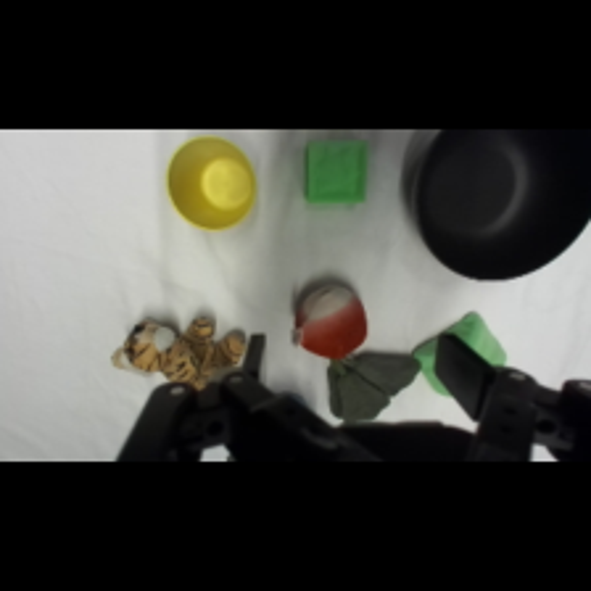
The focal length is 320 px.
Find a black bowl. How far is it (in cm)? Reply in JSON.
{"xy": [489, 204], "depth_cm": 35.8}
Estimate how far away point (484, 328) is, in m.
0.401
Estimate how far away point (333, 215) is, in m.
0.363
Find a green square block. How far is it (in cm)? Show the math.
Pixel: (336, 170)
Edges: (307, 171), (365, 171)
Span in pixels = 365 - 307 = 58 px
Real span: about 5.5 cm
Distance = focal length * real span / span in pixels = 320 * 5.5 / 58 = 30.3 cm
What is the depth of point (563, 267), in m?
0.386
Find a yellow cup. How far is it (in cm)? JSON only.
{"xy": [212, 183], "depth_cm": 35.0}
